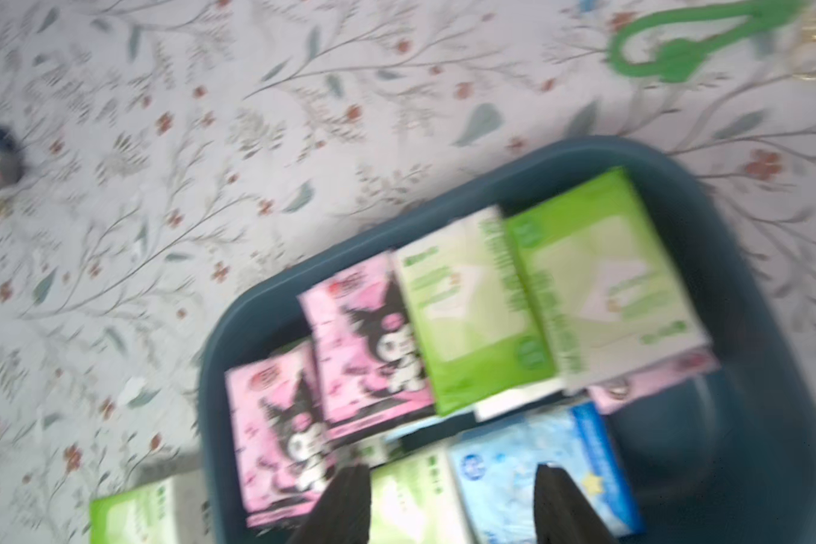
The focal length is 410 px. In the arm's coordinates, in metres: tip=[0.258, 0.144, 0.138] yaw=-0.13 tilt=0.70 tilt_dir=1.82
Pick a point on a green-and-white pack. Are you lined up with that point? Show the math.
Green-and-white pack: pixel (609, 295)
Where the gripper would land if lowered straight down: (515, 418)
Offset right in the image ≈ 0.042 m
Offset up in the image ≈ 0.049 m
Image right, in the arm's axes = (cos(yaw), sin(yaw)) = (cos(-0.13), sin(-0.13)) = (0.992, -0.130)
Image up, in the arm's axes = (-sin(yaw), cos(yaw)) = (0.130, 0.992)
Move = offset right · image right + offset up · image up = 0.042 · (0.992, -0.130) + 0.049 · (0.130, 0.992) = (0.048, 0.043) m
Target = tip + move = (0.258, 0.144) + (0.048, 0.043) = (0.306, 0.187) m
Distance to move = √(0.048² + 0.043²) = 0.064 m
Lined up (within 0.02 m)? 0.064 ≥ 0.02, so no
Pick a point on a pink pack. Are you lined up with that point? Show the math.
Pink pack: pixel (377, 388)
Where the gripper would land if lowered straight down: (515, 418)
Offset right in the image ≈ -0.055 m
Offset up in the image ≈ 0.013 m
Image right, in the arm's axes = (cos(yaw), sin(yaw)) = (cos(-0.13), sin(-0.13)) = (0.992, -0.130)
Image up, in the arm's axes = (-sin(yaw), cos(yaw)) = (0.130, 0.992)
Move = offset right · image right + offset up · image up = -0.055 · (0.992, -0.130) + 0.013 · (0.130, 0.992) = (-0.053, 0.020) m
Target = tip + move = (0.258, 0.144) + (-0.053, 0.020) = (0.205, 0.164) m
Distance to move = √((-0.053)² + 0.020²) = 0.057 m
Lined up (within 0.02 m)? 0.057 ≥ 0.02, so no
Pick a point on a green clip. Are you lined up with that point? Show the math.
Green clip: pixel (770, 9)
Where the gripper would land if lowered straight down: (515, 418)
Offset right in the image ≈ 0.131 m
Offset up in the image ≈ 0.192 m
Image right, in the arm's axes = (cos(yaw), sin(yaw)) = (cos(-0.13), sin(-0.13)) = (0.992, -0.130)
Image up, in the arm's axes = (-sin(yaw), cos(yaw)) = (0.130, 0.992)
Move = offset right · image right + offset up · image up = 0.131 · (0.992, -0.130) + 0.192 · (0.130, 0.992) = (0.155, 0.173) m
Target = tip + move = (0.258, 0.144) + (0.155, 0.173) = (0.413, 0.317) m
Distance to move = √(0.155² + 0.173²) = 0.232 m
Lined up (within 0.02 m)? 0.232 ≥ 0.02, so no
